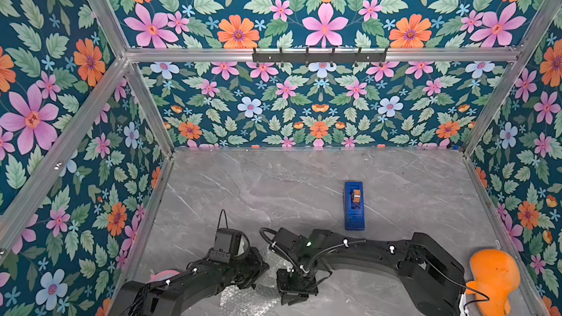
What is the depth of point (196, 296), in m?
0.58
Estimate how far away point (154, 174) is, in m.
1.18
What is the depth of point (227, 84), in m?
1.05
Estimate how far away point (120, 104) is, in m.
0.96
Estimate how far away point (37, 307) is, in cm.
67.4
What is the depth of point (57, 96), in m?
0.72
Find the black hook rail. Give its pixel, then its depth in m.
(307, 57), 0.936 m
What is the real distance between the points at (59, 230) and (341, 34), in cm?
89.2
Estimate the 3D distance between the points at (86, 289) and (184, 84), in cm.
66.5
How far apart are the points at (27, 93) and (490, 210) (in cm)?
134.3
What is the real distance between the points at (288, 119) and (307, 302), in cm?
64.1
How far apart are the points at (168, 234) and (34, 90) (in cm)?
51.8
